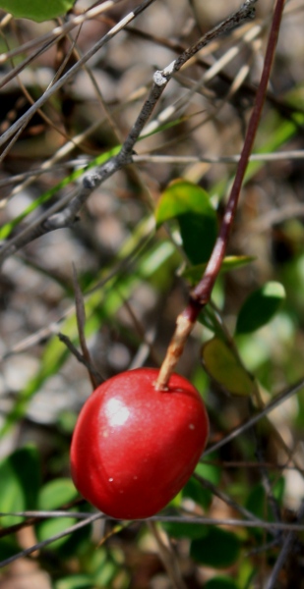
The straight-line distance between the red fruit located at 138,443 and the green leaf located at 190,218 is 1.3 inches.
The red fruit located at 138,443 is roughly 0.5 inches across.
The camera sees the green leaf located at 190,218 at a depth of 4.4 inches.
